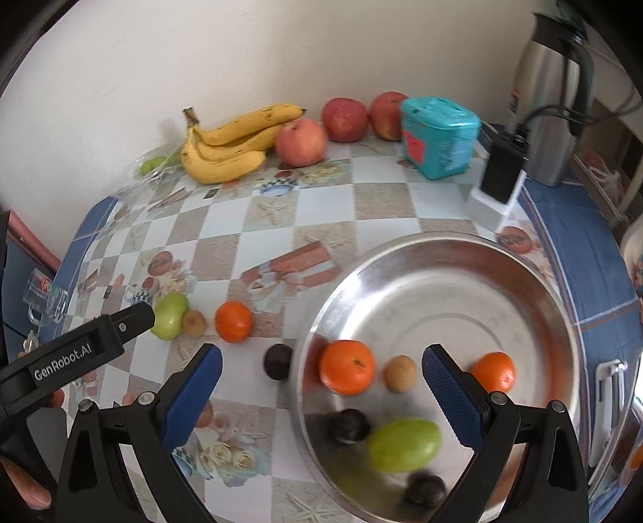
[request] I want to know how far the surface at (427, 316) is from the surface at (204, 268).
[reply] about 24.1cm
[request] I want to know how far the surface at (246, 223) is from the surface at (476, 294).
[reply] about 26.2cm
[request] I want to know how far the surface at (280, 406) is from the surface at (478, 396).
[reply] about 15.7cm
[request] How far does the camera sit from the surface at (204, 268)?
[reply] about 26.7cm
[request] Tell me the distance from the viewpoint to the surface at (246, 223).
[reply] about 28.6cm
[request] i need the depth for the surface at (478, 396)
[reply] about 6.5cm
